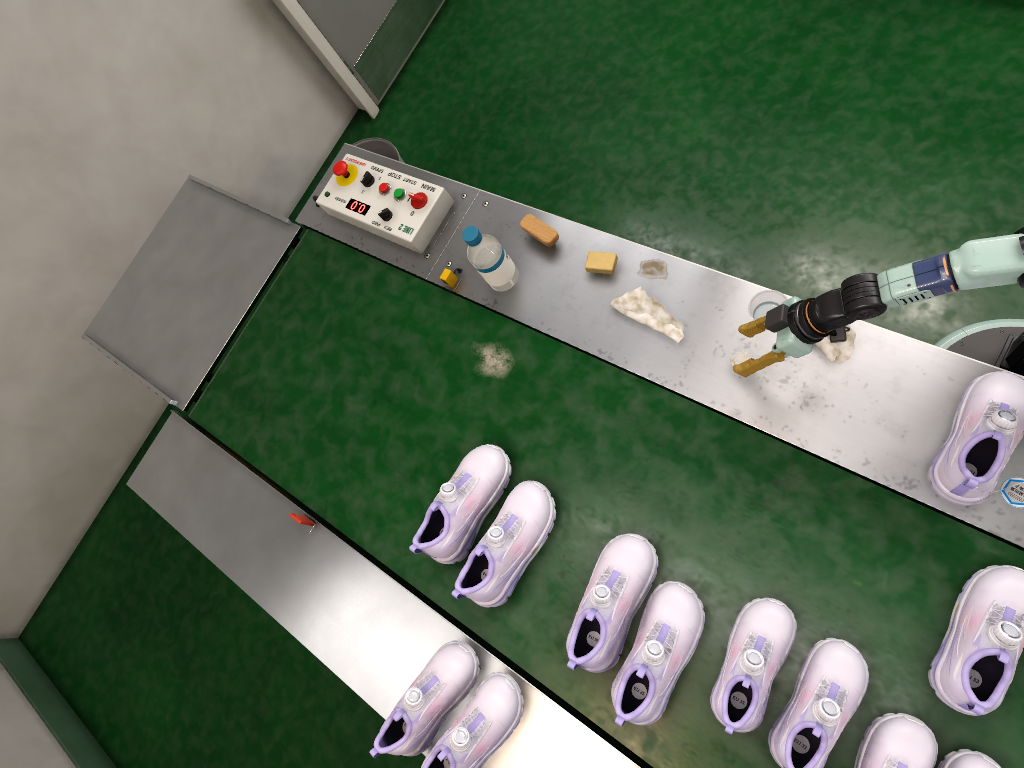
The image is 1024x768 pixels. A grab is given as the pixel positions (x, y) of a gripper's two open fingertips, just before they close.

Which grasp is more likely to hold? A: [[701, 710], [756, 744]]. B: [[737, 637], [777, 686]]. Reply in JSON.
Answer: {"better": "B", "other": "slips"}

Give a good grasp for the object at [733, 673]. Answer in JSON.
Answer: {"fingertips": [[725, 648], [778, 681]]}

